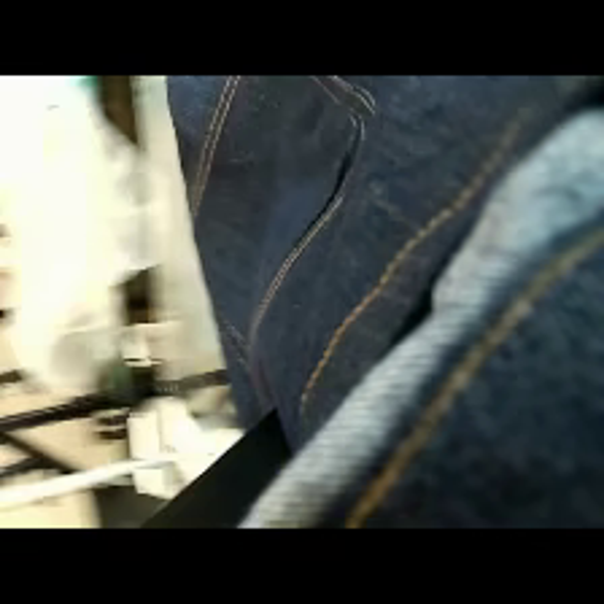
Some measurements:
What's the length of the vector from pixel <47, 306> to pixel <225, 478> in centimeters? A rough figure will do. 88
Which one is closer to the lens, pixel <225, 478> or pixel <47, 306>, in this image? pixel <225, 478>
